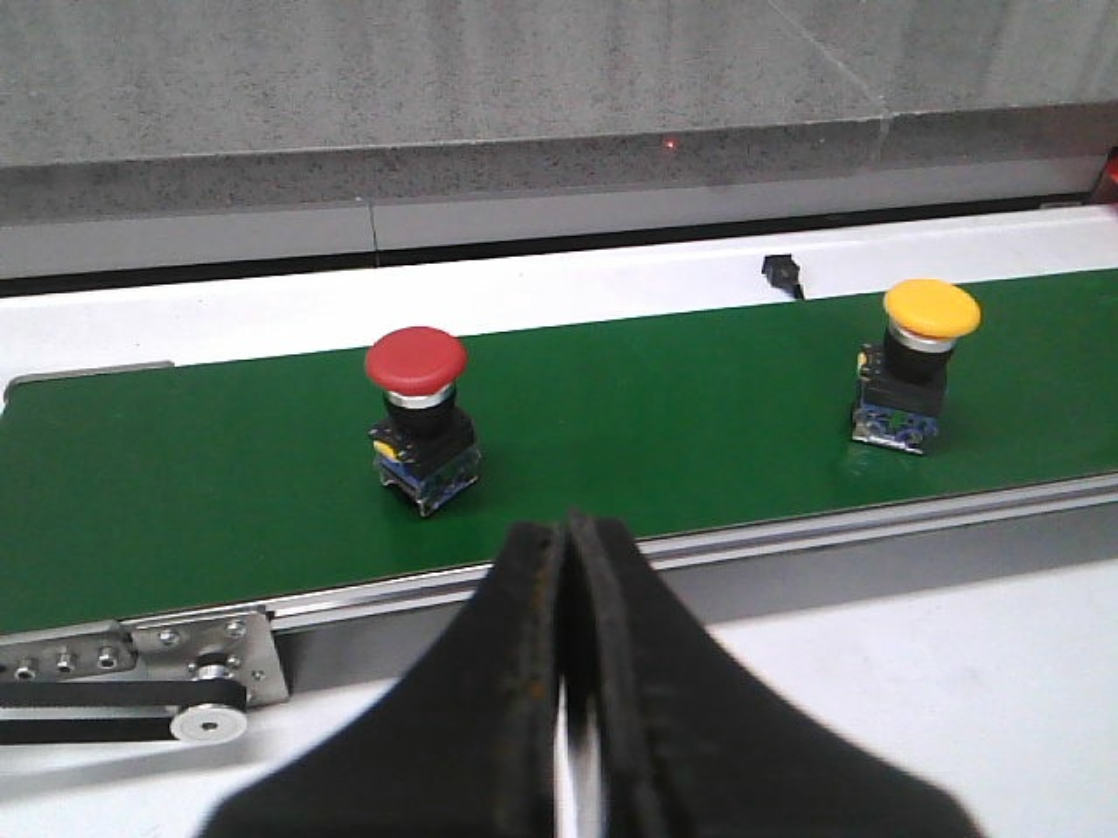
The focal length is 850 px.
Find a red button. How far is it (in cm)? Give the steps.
Location: (416, 358)
Edges: (365, 361), (465, 361)
Size in the image = 465 - 365 = 100 px
Actual size ≈ 3.8 cm
Depth = focal length * actual size / size in the image = 850 * 3.8 / 100 = 32.3 cm
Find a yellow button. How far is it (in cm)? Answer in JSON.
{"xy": [926, 306], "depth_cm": 37.3}
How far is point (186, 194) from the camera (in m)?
0.559
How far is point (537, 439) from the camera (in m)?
0.402
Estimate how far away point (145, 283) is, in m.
0.605
